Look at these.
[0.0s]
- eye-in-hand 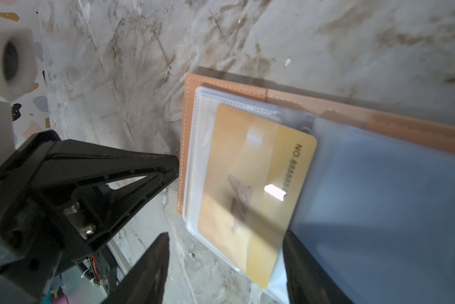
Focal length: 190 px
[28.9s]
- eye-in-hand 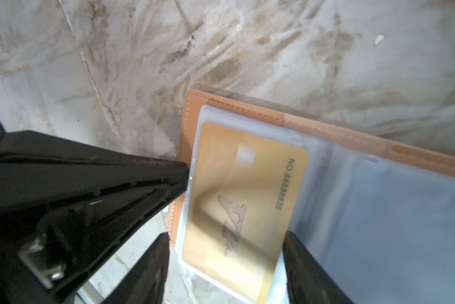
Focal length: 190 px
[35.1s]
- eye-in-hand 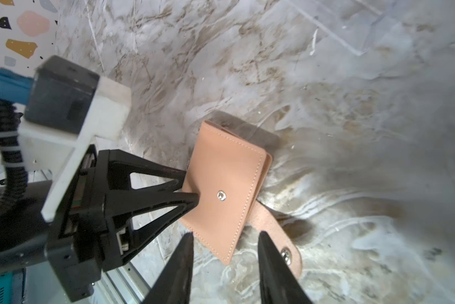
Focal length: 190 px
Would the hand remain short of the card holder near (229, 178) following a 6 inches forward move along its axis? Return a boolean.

false

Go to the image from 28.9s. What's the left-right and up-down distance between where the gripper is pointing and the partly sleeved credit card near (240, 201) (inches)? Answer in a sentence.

Move 0.3 inches to the right and 0.7 inches up.

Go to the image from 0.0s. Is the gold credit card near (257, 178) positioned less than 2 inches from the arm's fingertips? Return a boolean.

true

